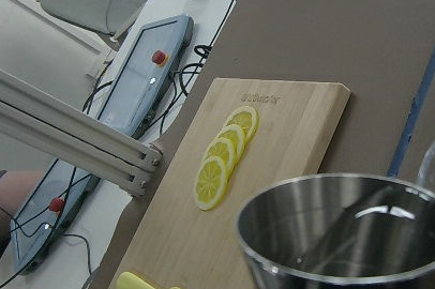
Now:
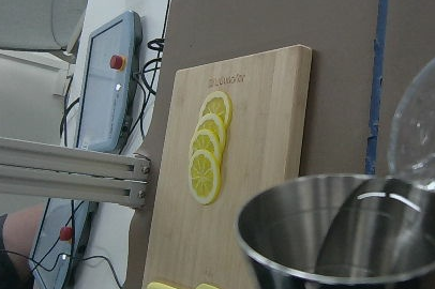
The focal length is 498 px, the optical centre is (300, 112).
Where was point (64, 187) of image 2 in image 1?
[73, 153]
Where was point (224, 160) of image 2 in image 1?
[235, 171]
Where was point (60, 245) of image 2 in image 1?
[46, 215]
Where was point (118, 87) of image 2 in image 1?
[152, 80]
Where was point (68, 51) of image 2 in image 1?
[114, 38]
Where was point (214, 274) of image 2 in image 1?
[190, 280]
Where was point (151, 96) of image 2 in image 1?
[182, 97]
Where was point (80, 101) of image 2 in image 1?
[112, 84]
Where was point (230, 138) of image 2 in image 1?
[248, 153]
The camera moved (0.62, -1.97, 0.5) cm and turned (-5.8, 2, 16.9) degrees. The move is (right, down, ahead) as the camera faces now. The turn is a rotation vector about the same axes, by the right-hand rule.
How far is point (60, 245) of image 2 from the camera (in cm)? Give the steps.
Match in image 1: (46, 215)
Lens distortion: small
Corrected for the turn = (46, 215) rotated by (5.8, -2, -16.9) degrees = (64, 236)
Parallax in y = 236 - 245 = -9 px, too small to triangulate
Depth ~ 104.6 cm
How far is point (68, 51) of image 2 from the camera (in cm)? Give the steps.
Match in image 1: (114, 38)
Lens distortion: small
Corrected for the turn = (114, 38) rotated by (5.8, -2, -16.9) degrees = (70, 47)
Parallax in y = 47 - 51 = -4 px, too small to triangulate
Depth ~ 187.2 cm
